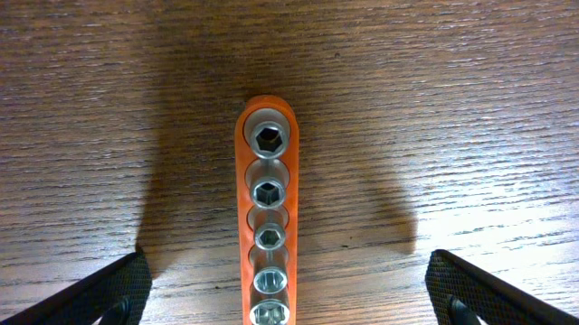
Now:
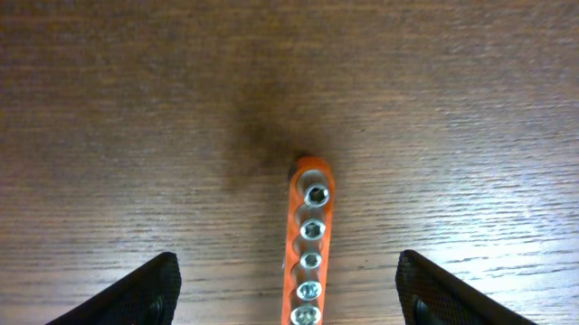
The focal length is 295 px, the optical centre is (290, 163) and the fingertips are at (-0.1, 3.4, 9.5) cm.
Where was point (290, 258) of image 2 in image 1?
[246, 238]
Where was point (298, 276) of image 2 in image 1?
[256, 262]
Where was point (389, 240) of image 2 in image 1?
[380, 209]
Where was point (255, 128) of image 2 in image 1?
[184, 56]
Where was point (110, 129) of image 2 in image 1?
out of view
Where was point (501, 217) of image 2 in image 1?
[522, 172]
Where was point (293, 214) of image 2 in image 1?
[243, 176]
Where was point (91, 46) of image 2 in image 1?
out of view
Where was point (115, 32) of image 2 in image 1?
out of view
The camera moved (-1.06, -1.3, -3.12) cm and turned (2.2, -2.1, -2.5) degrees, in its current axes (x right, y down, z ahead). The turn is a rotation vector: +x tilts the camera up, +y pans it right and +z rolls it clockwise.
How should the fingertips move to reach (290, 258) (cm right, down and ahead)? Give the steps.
Match in image 1: (246, 238)
Lens distortion: small
Corrected for the turn = (246, 238) rotated by (-2.2, 2.1, 2.5) degrees = (253, 248)
Parallax in x = 253 - 290 = -37 px
Pixels from centre = 253 - 290 = -37 px
Depth = (focal length * move right - pixels from centre * move ahead) / parallax = (295 * (-1.06) - (-37) * (-3.12)) / (-37) = (-312.7 - 115.44) / (-37) = -428.14 / (-37) = 11.6 cm
Right of the camera = (x - centre x) * depth / focal length = (290 - 290) * 11.6 / 295 = 0.0 cm
Down from the camera = (y - centre y) * depth / focal length = (258 - 163) * 11.6 / 295 = 3.7 cm
Offset = (right, down, depth) - fingertips = (0.0, 3.7, 11.6) - (-0.1, 3.4, 9.5) = (0.1, 0.3, 2.1) cm
Would closing now pinch that exact spot? no
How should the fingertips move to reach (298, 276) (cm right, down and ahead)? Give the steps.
Match in image 1: (256, 262)
Lens distortion: small
Corrected for the turn = (256, 262) rotated by (-2.2, 2.1, 2.5) degrees = (262, 273)
Parallax in x = 262 - 298 = -36 px
Pixels from centre = 262 - 290 = -28 px
Depth = (focal length * move right - pixels from centre * move ahead) / parallax = (295 * (-1.06) - (-28) * (-3.12)) / (-36) = (-312.7 - 87.36) / (-36) = -400.06 / (-36) = 11.1 cm
Right of the camera = (x - centre x) * depth / focal length = (298 - 290) * 11.1 / 295 = 0.3 cm
Down from the camera = (y - centre y) * depth / focal length = (276 - 163) * 11.1 / 295 = 4.3 cm
Offset = (right, down, depth) - fingertips = (0.3, 4.3, 11.1) - (-0.1, 3.4, 9.5) = (0.4, 0.9, 1.6) cm
Would closing now pinch that exact spot? maybe
